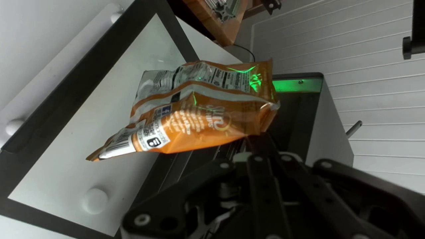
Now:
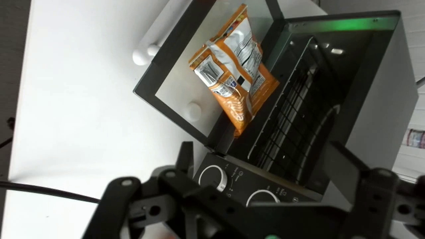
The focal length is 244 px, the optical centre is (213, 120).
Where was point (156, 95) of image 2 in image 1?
[10, 197]
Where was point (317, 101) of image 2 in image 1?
hidden
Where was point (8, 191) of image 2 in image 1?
out of view
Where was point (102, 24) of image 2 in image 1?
out of view
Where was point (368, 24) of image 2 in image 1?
[294, 85]
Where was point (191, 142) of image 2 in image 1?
moved
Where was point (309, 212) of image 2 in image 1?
on the gripper
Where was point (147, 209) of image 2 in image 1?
on the gripper
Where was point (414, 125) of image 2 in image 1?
hidden
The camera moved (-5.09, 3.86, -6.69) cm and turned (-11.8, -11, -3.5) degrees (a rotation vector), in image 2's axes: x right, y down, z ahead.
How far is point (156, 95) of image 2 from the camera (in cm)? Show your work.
Match in image 1: (10, 197)
Lens distortion: small
With the camera's turn undone = (10, 197) rotated by (11.8, 11, 3.5) degrees = (82, 129)
Disparity in x = 82 − 156 = -74 px
Pixels from centre = 82 − 213 = -131 px
Depth = (focal length × move right − pixels from centre × move ahead) ÷ disparity = (244 × (-5.09) − (-131) × (-6.69)) ÷ (-74) = (-1241.96 − 876.39) ÷ (-74) = -2118.35 ÷ (-74) = 28.6 cm
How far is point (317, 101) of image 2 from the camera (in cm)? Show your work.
Match in image 1: hidden, so can't triangulate
Estimated depth ≈ 52.5 cm
